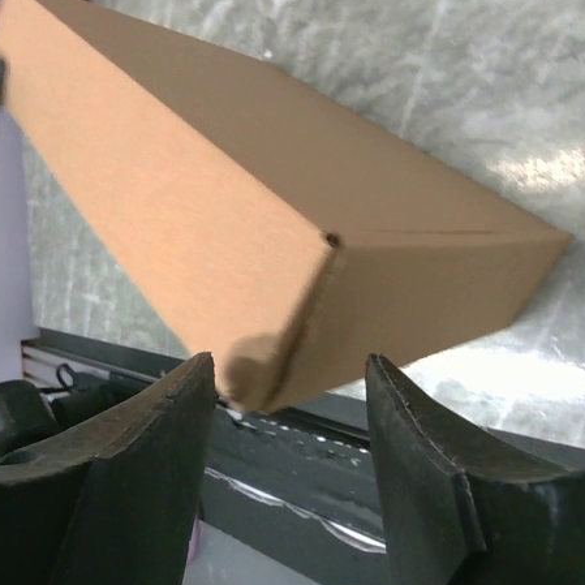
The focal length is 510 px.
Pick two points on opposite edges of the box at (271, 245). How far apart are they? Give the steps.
Actual span ≈ 25.8 cm
Edge pixels: (5, 92), (448, 347)
Span in pixels = √((448 - 5)² + (347 - 92)²) = 511 px
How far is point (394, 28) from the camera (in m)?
0.318
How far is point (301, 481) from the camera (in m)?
0.400
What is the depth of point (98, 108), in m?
0.203
